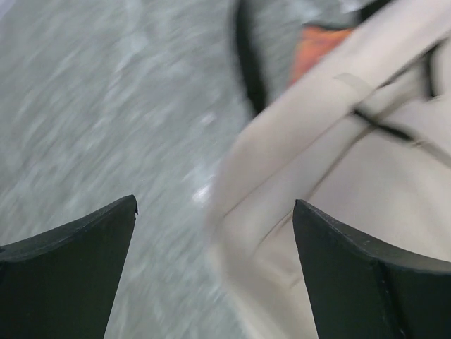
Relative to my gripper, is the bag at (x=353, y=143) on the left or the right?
Right
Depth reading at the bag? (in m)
0.221 m
